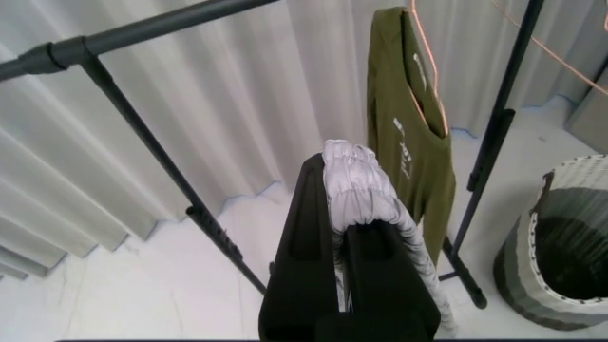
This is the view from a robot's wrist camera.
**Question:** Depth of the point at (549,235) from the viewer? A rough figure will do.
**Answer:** approx. 1.2 metres

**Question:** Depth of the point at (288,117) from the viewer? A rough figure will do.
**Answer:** approx. 1.3 metres

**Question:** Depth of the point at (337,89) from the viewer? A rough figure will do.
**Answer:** approx. 1.3 metres

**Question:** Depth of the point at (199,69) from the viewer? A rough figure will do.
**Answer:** approx. 1.1 metres

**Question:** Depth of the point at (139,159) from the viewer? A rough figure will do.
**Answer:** approx. 1.3 metres

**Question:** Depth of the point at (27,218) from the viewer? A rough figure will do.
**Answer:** approx. 1.3 metres

